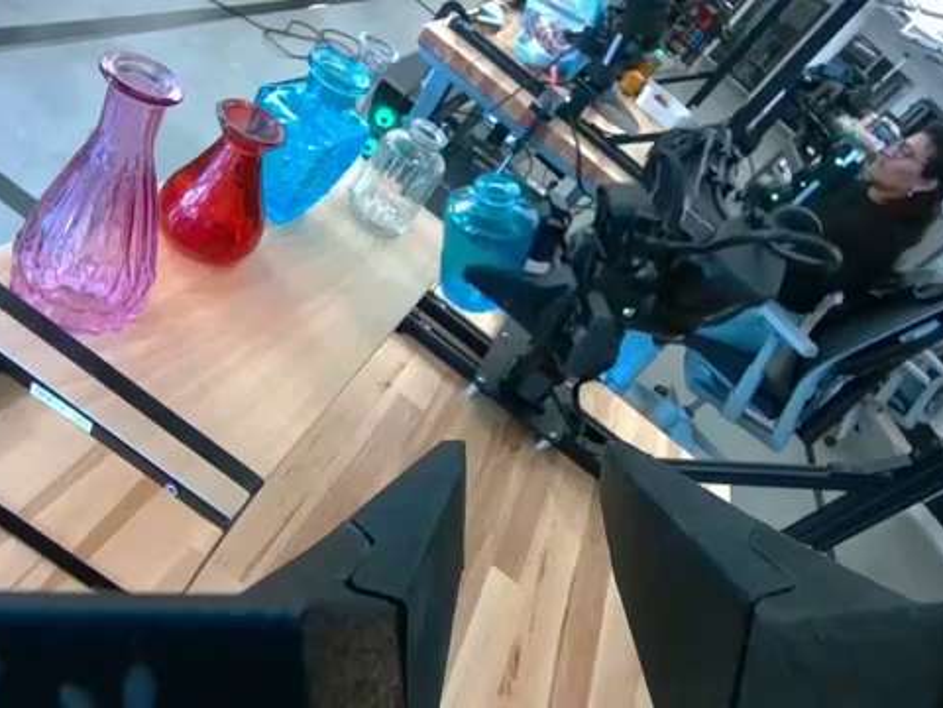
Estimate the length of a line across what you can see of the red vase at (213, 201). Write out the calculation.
True span ≈ 10.4 cm
Endpoints: (200, 258), (237, 101)
Apparent span = √((237 − 200)² + (258 − 101)²) = 161 px
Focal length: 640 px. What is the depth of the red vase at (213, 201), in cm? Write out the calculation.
Depth = focal length × true span ÷ apparent span = 640 × 10.4 ÷ 161 = 41.3 cm
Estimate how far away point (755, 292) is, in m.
0.452
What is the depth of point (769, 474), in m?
0.708
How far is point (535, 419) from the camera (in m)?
0.762
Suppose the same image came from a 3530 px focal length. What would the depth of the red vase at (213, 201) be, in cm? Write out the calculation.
Depth = focal length × true span ÷ apparent span = 3530 × 10.4 ÷ 161 = 228.0 cm
